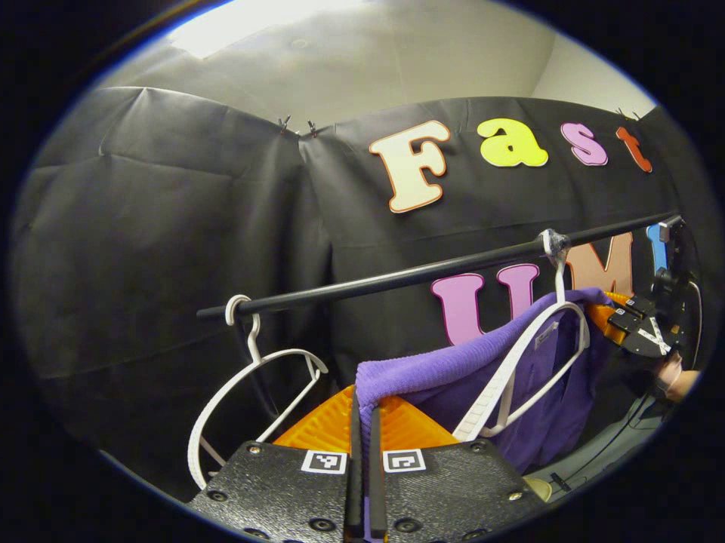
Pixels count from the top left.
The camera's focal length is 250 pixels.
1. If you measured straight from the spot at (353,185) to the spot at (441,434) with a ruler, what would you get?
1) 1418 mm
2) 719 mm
2)
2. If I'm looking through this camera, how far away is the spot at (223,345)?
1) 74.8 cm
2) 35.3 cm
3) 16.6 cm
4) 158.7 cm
2)
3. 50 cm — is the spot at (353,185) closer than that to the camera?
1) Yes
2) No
2)
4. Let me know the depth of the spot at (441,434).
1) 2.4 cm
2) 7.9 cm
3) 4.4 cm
2)
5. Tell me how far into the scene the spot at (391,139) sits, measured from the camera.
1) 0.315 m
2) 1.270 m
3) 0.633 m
3)
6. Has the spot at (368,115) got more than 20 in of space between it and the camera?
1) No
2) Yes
2)
